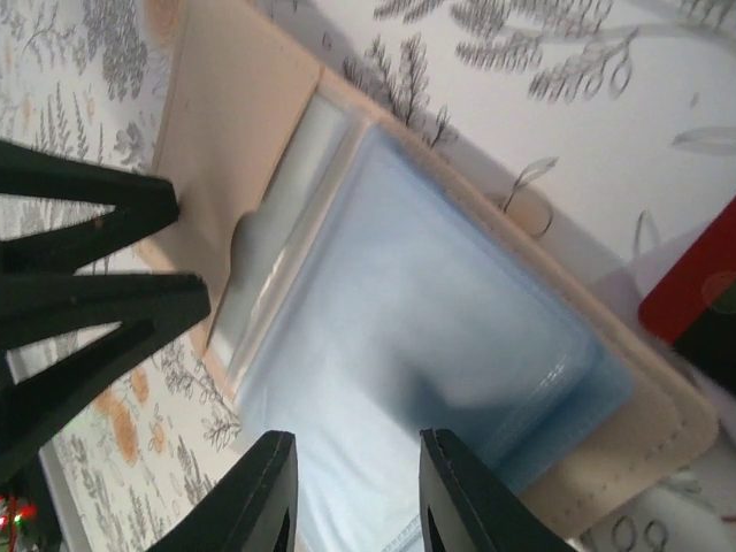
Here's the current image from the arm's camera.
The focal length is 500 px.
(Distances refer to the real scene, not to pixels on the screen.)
The straight-line distance between point 167,340 and point 543,202 is ten centimetres.
The camera is separated from point 619,220 by eight centimetres.
Judging by eye, point 212,163 is fifteen centimetres from the camera.
